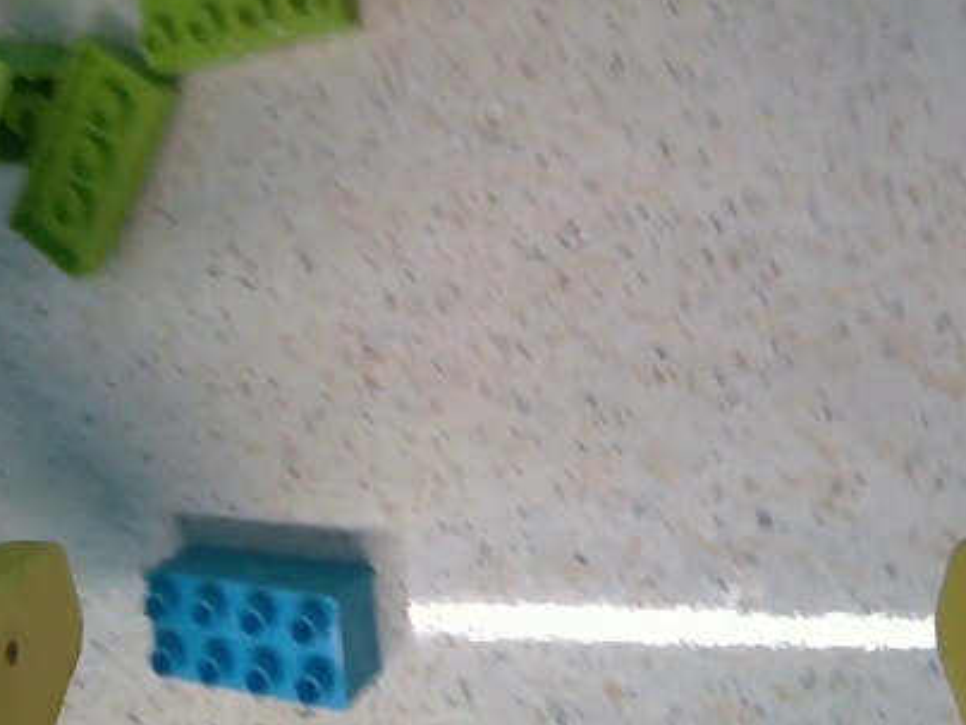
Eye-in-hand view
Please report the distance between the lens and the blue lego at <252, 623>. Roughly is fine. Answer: Somewhere near 25 centimetres.
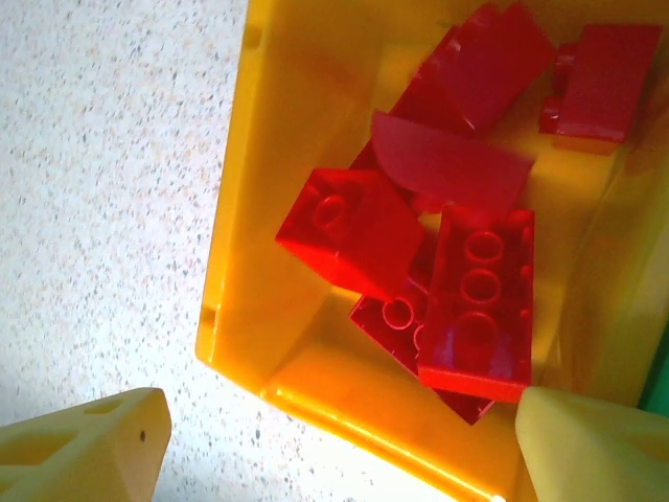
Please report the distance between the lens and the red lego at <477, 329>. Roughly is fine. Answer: Somewhere near 12 centimetres.
